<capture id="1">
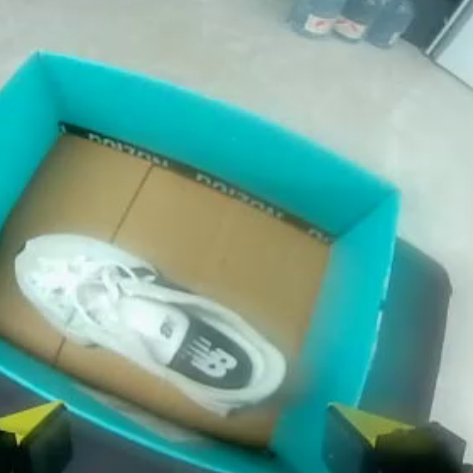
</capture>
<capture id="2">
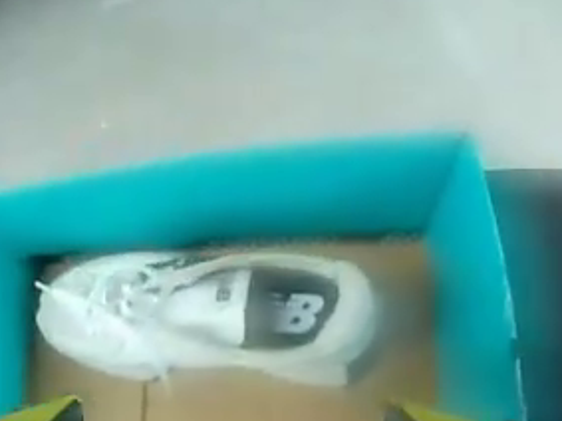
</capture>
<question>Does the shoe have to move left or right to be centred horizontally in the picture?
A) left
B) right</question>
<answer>B</answer>
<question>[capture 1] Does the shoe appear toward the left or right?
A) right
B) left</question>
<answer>B</answer>
